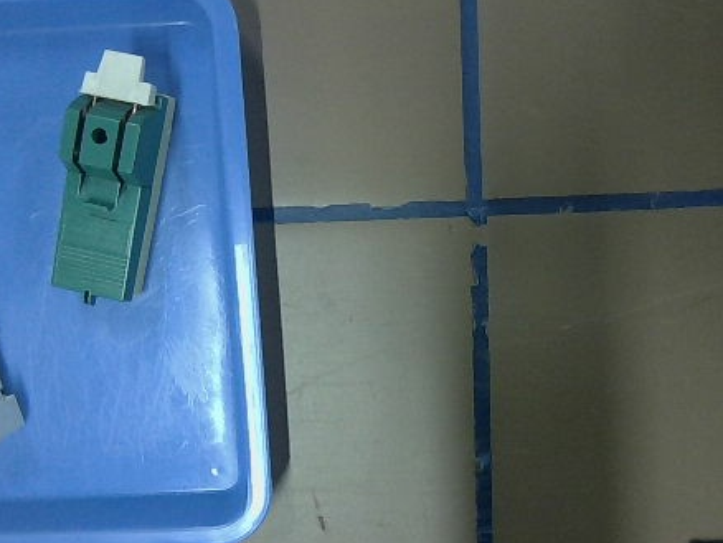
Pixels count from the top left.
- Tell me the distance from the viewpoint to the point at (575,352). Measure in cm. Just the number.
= 46.1
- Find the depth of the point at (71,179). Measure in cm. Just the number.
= 43.4
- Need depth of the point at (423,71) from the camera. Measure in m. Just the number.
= 0.449
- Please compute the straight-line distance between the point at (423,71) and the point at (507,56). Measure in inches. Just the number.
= 1.9
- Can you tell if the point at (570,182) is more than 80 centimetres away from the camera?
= No
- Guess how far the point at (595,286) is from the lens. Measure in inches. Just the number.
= 18.0
